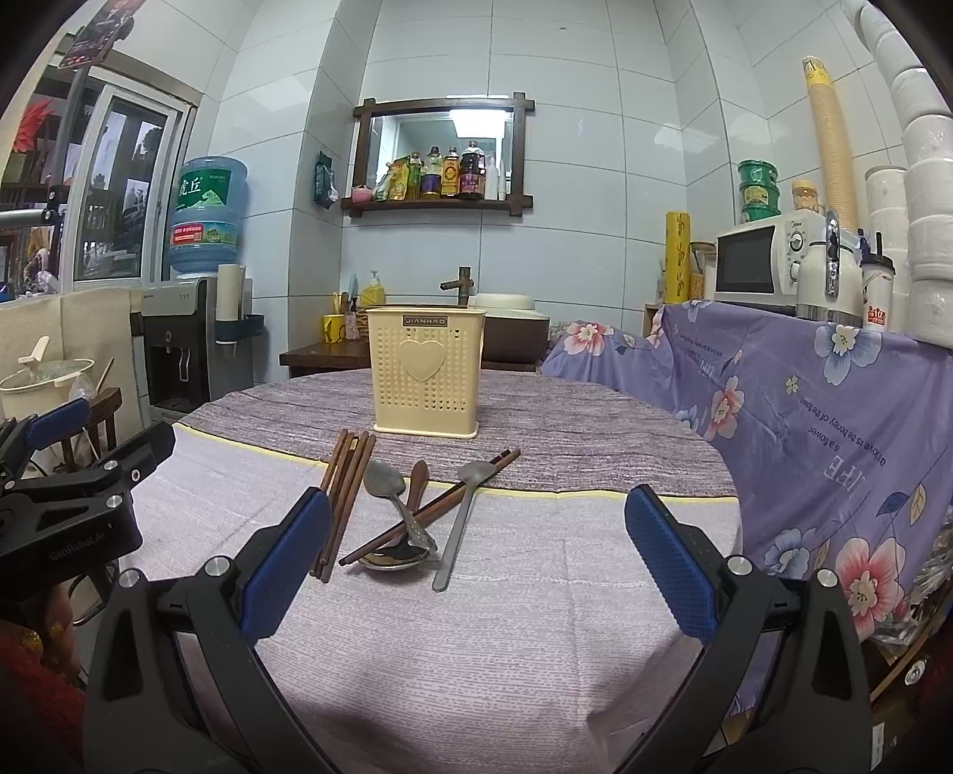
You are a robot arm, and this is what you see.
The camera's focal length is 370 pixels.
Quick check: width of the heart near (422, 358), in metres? 0.054 metres
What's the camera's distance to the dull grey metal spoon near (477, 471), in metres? 0.332 metres
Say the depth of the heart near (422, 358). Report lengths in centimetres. 42.3 centimetres
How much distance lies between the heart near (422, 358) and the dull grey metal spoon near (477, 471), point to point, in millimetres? 157 millimetres
